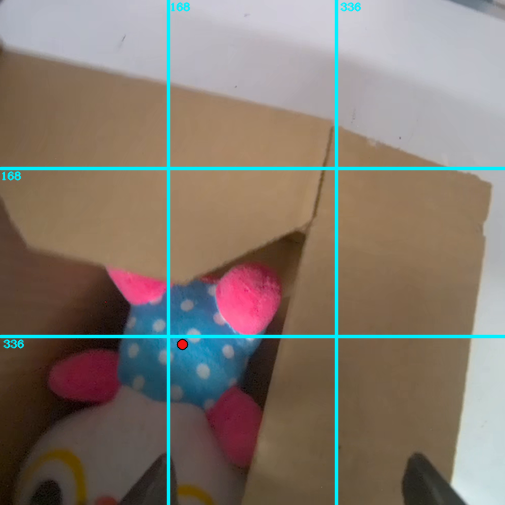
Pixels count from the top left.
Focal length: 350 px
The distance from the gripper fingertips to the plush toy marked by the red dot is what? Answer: About 11.7cm straight-line.
